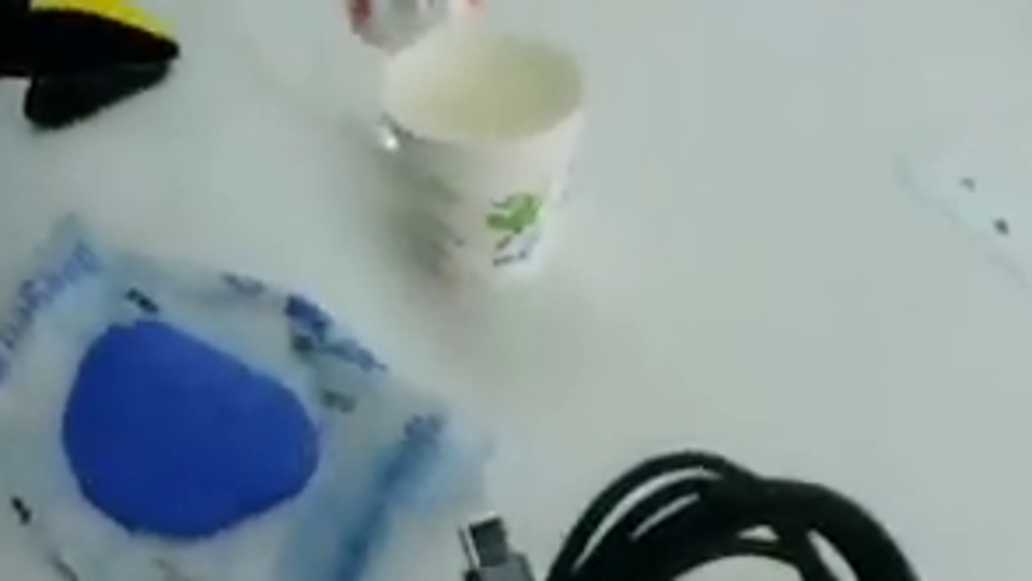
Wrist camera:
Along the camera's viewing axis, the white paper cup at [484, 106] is 0.252 m out.
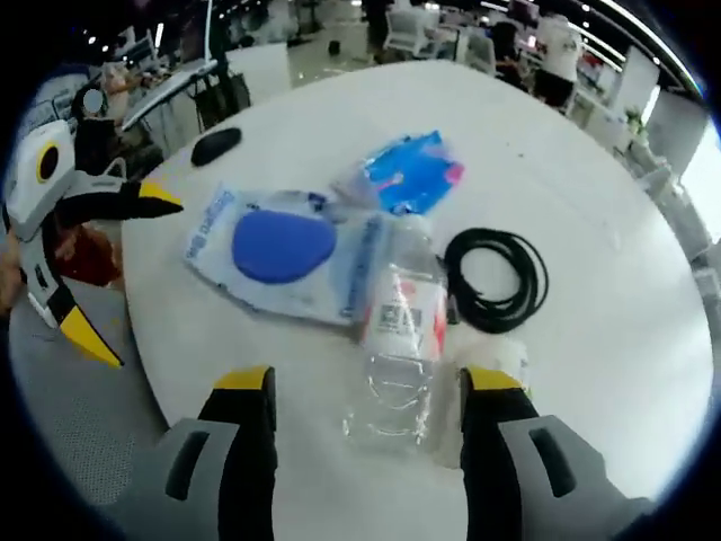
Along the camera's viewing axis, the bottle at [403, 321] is 0.133 m out.
